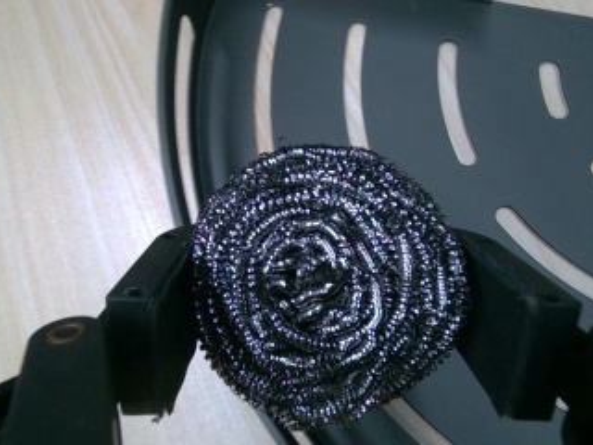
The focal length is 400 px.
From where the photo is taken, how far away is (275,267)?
0.070 meters

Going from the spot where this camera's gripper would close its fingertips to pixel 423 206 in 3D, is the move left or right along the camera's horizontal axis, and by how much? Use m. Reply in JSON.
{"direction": "right", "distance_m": 0.018}

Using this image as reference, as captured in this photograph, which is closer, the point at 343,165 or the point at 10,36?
the point at 343,165

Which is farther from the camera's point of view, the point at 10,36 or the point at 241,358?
the point at 10,36

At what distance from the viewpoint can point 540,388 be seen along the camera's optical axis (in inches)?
2.65

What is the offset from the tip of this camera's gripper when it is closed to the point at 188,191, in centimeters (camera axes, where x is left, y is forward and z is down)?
(5.3, 6.5, -2.0)

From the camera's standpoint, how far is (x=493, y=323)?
0.242 feet

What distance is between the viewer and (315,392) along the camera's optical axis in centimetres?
7.0

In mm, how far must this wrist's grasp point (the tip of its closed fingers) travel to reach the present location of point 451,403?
88

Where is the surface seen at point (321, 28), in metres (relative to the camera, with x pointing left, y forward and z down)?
(-0.011, 0.185, -0.089)

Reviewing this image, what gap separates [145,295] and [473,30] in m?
0.179

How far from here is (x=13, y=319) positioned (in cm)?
17.7

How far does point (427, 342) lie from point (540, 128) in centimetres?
13.4

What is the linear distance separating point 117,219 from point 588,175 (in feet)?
0.645

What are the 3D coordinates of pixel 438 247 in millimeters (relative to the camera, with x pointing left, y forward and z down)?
(-25, 71, 4)

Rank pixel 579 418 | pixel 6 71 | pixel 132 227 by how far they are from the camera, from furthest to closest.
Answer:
pixel 6 71, pixel 132 227, pixel 579 418

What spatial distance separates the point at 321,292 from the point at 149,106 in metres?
0.157

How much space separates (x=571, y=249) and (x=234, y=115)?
0.147 metres

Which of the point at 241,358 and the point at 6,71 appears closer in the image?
the point at 241,358

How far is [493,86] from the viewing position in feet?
0.561

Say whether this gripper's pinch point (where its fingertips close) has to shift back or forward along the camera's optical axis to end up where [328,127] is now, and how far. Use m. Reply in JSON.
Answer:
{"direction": "forward", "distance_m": 0.063}

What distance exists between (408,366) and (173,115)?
0.158 meters

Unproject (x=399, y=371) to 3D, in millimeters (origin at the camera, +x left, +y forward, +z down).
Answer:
(-18, 71, 26)

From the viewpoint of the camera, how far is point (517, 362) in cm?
6.7

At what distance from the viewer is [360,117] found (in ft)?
0.575

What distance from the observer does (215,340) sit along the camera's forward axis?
0.074 meters

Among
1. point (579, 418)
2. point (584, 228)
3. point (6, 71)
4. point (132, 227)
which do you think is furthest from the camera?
point (6, 71)
